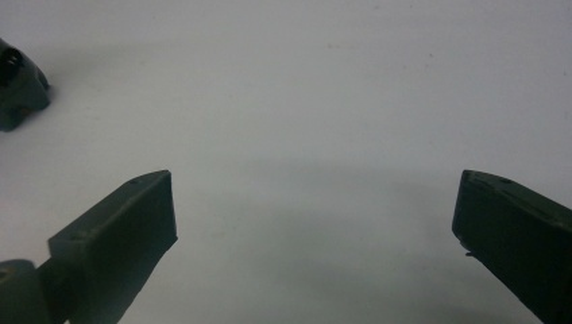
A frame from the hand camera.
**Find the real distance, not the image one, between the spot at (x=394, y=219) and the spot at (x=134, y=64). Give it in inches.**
8.9 inches

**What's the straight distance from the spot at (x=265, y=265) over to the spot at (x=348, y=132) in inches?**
3.1 inches

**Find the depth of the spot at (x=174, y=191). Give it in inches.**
6.1 inches

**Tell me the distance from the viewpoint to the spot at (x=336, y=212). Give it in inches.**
5.2 inches

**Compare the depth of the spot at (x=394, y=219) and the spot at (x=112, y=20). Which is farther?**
the spot at (x=112, y=20)

